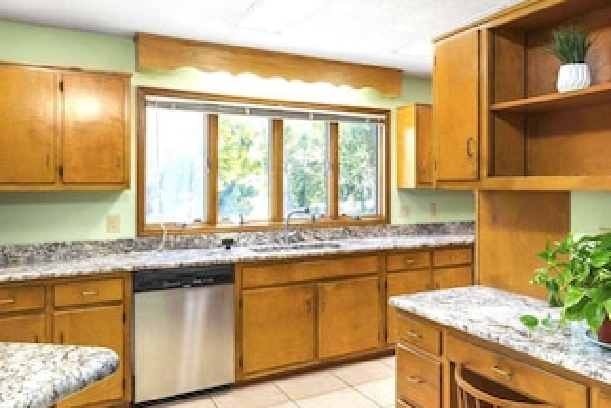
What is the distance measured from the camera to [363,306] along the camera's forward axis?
13.7ft

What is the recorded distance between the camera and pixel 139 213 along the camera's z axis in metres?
4.19

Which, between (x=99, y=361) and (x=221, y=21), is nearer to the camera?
(x=99, y=361)

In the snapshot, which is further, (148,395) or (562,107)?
(148,395)

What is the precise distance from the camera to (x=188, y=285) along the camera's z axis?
3.66 meters

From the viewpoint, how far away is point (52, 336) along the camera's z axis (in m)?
3.46

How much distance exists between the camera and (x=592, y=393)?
1.54 meters

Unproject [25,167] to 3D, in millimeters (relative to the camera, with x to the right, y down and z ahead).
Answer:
(-1678, -238, 3645)

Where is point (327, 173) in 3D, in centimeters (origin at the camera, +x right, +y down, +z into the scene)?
(23, -28, 483)

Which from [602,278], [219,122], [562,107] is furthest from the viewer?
[219,122]

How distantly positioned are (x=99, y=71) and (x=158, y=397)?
2.18 metres

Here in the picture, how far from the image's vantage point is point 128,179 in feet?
12.8

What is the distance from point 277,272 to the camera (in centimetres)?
390

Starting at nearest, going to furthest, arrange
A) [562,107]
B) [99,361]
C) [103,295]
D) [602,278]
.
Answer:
[99,361] < [602,278] < [562,107] < [103,295]

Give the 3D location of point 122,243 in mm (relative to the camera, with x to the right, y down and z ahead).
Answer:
(-1269, 274, 4146)

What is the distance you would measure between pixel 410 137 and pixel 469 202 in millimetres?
1179

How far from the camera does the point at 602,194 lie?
6.79 ft

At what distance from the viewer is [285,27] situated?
144 inches

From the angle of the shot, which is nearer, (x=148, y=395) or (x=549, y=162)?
(x=549, y=162)

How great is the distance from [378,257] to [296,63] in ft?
5.77

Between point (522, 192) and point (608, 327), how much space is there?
987 millimetres

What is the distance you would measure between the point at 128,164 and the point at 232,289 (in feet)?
3.69

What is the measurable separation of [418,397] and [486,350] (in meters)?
0.55
